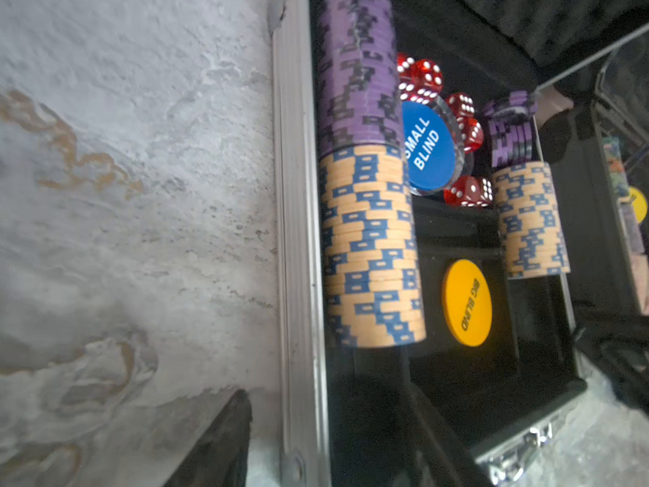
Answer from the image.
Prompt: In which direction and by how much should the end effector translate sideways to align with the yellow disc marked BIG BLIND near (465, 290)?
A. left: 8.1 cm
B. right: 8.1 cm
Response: B

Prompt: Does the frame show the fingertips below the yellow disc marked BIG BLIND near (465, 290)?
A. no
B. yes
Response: B

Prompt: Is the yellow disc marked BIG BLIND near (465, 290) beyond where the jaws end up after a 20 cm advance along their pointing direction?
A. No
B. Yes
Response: A

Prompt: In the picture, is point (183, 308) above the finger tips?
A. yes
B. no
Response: A

